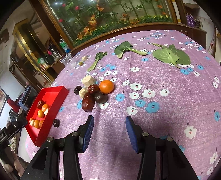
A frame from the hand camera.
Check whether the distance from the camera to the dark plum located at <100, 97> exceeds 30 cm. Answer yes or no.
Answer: no
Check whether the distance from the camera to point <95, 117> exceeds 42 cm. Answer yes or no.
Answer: no
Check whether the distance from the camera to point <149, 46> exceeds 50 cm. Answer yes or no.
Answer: no
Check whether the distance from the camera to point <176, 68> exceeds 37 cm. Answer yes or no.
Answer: no
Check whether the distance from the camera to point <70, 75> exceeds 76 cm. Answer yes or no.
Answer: no
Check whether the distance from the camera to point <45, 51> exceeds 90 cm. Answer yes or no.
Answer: yes
